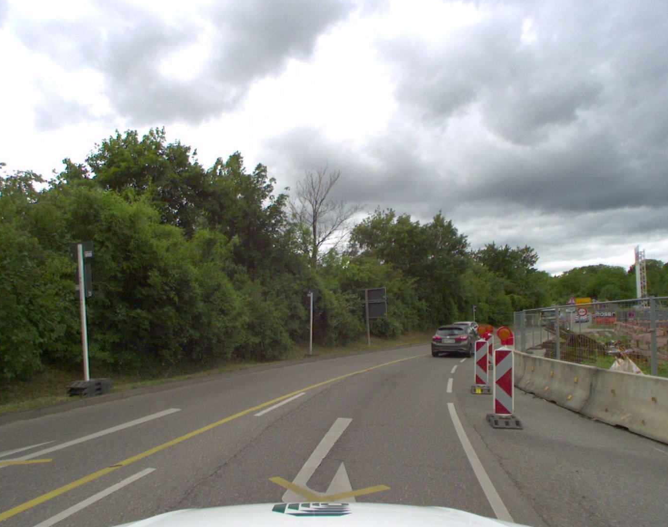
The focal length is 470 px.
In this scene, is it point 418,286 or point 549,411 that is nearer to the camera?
point 549,411

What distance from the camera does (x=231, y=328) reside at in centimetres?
1463

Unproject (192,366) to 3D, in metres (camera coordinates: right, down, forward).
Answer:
(-4.59, 3.27, 14.59)

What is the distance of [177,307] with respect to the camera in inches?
512

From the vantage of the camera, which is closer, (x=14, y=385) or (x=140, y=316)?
(x=14, y=385)

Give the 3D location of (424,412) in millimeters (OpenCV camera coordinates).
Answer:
(1604, 2645, 8239)

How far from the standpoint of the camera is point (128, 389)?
381 inches

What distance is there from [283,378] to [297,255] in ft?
38.0

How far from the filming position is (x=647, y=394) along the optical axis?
22.6 ft

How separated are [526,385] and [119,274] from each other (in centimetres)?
1023

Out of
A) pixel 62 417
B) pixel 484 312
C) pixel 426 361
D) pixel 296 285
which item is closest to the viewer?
pixel 62 417

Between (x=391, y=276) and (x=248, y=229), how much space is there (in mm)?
20532

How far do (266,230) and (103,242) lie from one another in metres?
11.1

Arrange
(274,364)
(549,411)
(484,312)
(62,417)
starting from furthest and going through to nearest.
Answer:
(484,312), (274,364), (549,411), (62,417)

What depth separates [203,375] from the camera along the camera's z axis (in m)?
12.5

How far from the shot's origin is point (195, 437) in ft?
19.9

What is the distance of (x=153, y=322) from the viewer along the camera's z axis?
43.0 ft

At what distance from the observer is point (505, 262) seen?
73715 millimetres

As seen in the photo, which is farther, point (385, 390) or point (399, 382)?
point (399, 382)

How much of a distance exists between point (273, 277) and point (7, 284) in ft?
50.1

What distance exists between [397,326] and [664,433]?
2757 cm

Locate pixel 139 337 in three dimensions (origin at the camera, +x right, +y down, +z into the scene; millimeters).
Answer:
(-5801, 2147, 13389)

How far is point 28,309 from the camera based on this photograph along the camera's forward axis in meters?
8.35
